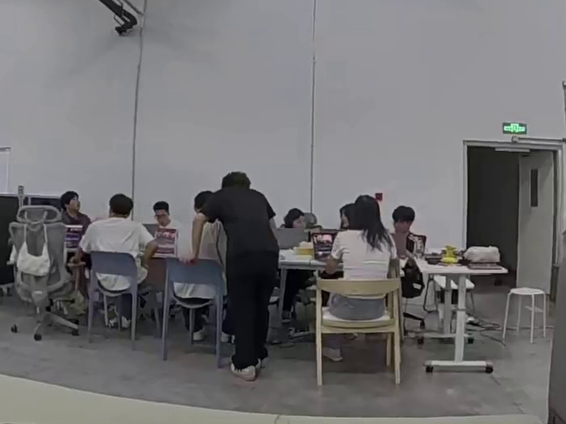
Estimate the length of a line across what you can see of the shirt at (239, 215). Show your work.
Physical size ≈ 48.1 cm
Endpoints: (236, 186), (245, 255)
Size in pixels = √((245 − 236)² + (255 − 186)²) = 70 px
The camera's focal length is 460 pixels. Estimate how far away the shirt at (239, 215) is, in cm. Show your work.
Distance = focal length × physical size / size in pixels = 460 × 48.1 / 70 = 316.1 cm
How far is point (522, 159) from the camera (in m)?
6.666
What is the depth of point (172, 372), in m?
2.943
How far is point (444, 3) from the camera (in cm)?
598.0
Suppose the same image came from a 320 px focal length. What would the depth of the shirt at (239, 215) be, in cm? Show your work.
Distance = focal length × physical size / size in pixels = 320 × 48.1 / 70 = 219.9 cm
